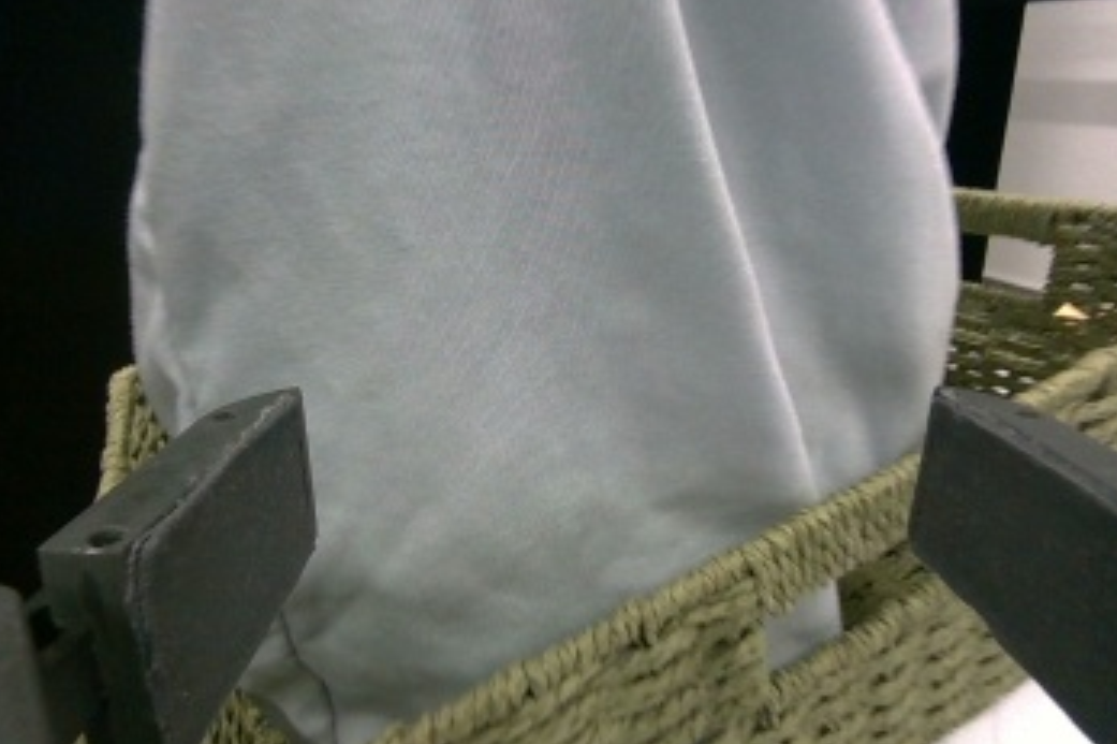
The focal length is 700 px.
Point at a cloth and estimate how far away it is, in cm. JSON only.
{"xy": [535, 217], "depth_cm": 14.0}
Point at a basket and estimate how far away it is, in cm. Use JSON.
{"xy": [655, 690], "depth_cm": 14.6}
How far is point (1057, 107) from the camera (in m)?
1.263
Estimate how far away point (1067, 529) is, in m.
0.072
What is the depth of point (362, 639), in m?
0.163
